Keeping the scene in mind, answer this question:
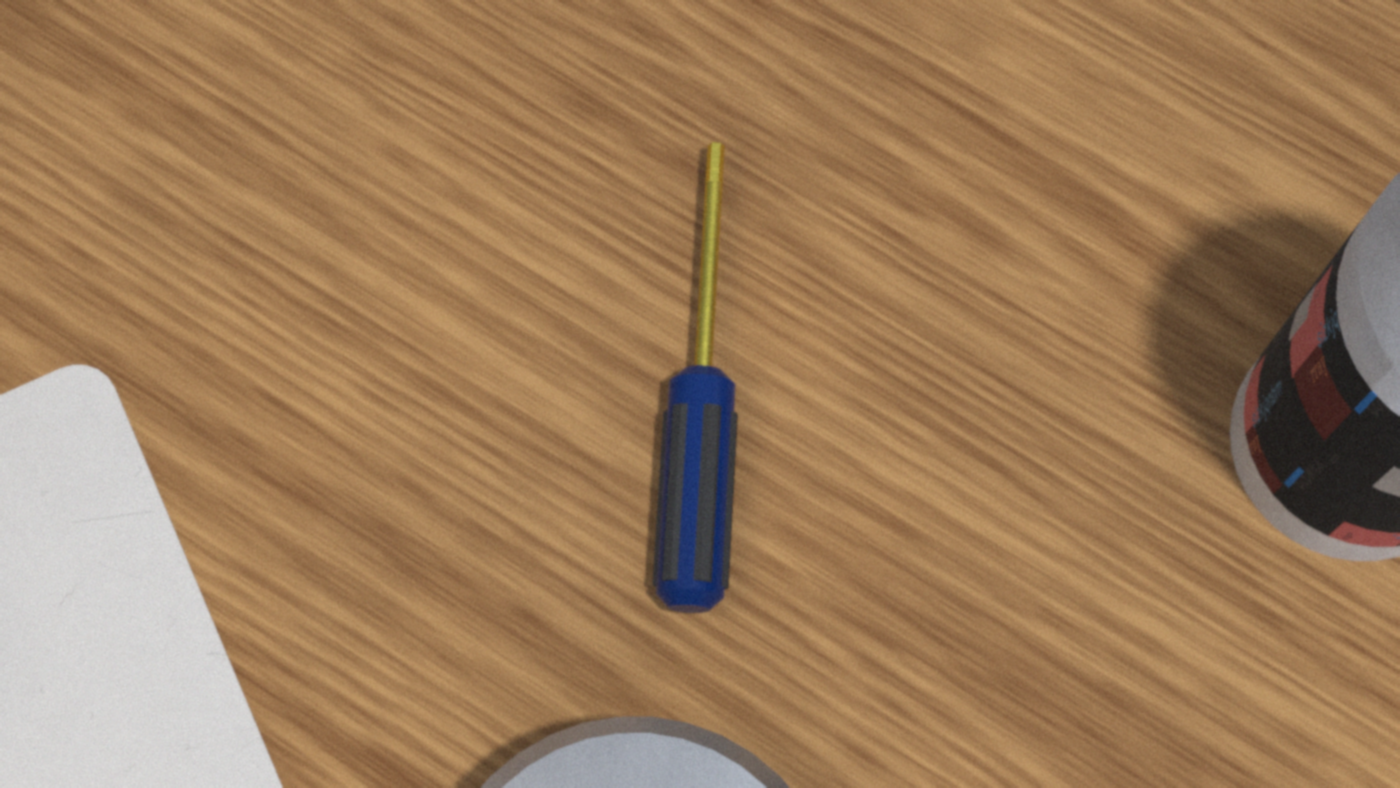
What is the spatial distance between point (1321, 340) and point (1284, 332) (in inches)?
1.47

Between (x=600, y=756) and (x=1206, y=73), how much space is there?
223 mm

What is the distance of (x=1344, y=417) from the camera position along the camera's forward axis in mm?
435

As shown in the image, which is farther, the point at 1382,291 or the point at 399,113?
the point at 399,113

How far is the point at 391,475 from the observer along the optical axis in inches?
20.28

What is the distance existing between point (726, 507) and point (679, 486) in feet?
0.039

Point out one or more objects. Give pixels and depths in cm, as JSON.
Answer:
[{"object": "screwdriver", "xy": [698, 448], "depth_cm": 49.9}]

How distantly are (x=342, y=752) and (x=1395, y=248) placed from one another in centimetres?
25.0

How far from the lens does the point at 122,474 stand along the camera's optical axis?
1.690 ft

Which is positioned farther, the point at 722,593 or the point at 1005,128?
the point at 1005,128

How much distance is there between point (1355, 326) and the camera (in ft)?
1.352

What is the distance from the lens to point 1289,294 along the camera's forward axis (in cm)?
52.4

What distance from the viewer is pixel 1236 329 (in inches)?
20.53

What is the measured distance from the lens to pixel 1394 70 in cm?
53.9

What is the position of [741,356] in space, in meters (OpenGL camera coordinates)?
(0.010, 0.009, -0.522)

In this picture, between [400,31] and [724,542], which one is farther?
[400,31]

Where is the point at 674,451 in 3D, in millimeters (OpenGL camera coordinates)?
(-6, -13, -500)

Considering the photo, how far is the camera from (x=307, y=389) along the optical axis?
52.1cm
